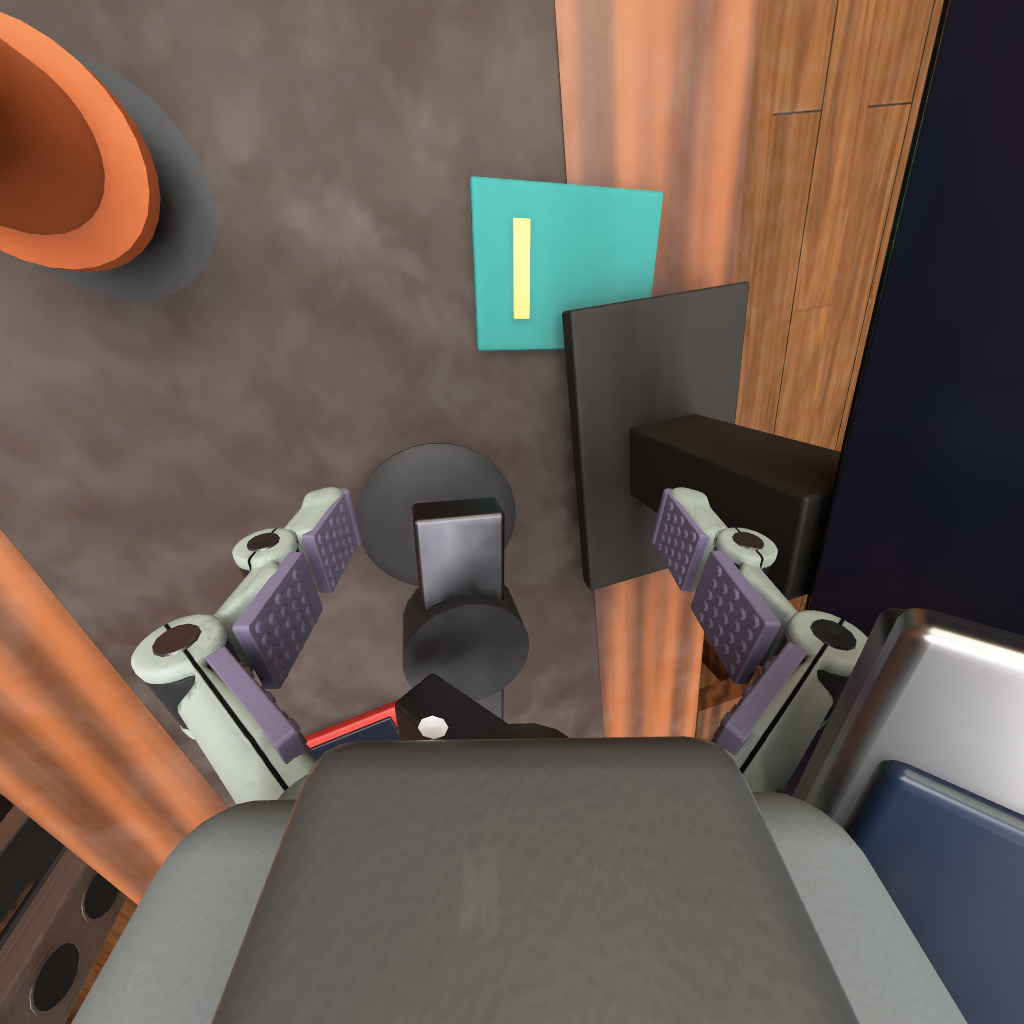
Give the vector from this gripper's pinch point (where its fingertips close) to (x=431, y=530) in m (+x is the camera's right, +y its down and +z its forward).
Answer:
(-0.028, 0.006, 0.002)

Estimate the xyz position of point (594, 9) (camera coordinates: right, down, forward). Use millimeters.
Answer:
(42, -258, 202)

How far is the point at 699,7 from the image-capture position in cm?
21.2

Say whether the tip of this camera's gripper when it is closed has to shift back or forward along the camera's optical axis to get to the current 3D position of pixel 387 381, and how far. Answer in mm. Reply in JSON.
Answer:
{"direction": "forward", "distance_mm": 98}

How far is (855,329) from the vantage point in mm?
1235

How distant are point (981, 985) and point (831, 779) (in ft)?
0.076

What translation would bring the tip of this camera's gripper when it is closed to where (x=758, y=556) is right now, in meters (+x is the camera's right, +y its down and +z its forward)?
(0.066, 0.011, -0.037)

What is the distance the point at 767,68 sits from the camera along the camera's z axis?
2.952 feet

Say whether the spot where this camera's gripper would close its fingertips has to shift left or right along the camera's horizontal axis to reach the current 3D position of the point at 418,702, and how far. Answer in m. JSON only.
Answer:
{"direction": "left", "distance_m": 0.029}

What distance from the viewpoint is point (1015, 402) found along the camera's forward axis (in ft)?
0.305

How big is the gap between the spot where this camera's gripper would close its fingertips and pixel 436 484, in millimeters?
135

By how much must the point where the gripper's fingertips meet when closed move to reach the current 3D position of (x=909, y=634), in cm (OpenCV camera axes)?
(4.2, 1.2, -10.0)

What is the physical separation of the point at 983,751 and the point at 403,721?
0.130 metres

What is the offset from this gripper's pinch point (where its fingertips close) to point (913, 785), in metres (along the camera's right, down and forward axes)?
(0.044, 0.028, -0.098)

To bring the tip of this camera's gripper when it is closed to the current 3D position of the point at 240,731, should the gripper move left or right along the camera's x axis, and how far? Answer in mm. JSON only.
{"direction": "left", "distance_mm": 43}

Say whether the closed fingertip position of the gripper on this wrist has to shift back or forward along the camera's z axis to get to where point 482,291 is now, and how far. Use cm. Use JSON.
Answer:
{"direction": "forward", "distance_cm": 8.7}

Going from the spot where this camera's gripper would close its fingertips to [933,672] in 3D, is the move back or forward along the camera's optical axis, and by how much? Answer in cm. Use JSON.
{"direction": "back", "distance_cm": 10.1}

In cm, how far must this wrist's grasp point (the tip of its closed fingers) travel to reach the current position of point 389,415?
14.4

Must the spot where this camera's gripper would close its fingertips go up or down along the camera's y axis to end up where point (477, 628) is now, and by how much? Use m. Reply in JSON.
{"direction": "down", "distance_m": 0.046}
